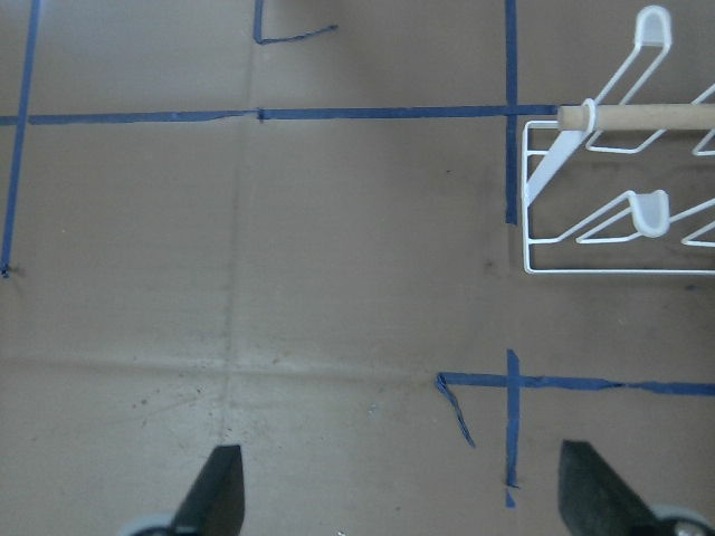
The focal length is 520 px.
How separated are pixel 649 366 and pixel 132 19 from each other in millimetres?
588

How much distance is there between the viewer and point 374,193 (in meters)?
0.475

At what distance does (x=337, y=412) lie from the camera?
0.454 meters

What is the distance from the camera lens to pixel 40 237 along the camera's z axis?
512 millimetres

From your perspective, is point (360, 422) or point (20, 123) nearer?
point (360, 422)

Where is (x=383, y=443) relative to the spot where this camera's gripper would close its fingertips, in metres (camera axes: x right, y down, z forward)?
(0.009, 0.093, 0.286)

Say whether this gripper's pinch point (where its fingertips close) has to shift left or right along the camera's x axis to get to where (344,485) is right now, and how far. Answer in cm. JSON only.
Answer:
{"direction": "left", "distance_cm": 2.5}

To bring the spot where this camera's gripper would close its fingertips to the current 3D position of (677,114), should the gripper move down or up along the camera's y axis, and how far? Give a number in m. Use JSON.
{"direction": "up", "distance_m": 0.140}

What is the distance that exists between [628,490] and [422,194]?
1.218 feet

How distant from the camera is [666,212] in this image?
11.27 inches

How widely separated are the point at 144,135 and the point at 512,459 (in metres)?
0.453

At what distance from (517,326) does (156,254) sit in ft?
1.107

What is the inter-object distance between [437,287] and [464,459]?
0.481 ft

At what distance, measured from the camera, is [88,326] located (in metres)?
0.493

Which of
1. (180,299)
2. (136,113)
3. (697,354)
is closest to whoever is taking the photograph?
(697,354)

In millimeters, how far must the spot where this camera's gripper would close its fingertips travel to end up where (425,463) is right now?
303

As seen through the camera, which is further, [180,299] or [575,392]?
[180,299]

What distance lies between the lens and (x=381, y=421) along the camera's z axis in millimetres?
449

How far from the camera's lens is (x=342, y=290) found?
18.42 inches

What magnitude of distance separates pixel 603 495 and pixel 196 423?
0.414 meters

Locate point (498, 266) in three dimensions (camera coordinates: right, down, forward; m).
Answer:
(0.121, -0.002, 0.453)

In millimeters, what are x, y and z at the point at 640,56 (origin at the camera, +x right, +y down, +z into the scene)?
(250, -189, 461)

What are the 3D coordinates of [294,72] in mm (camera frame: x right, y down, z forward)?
(-63, -189, 500)

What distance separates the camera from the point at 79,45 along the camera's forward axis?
534 millimetres

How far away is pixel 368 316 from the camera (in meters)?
0.462

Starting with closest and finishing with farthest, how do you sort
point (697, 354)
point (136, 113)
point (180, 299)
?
point (697, 354) → point (180, 299) → point (136, 113)
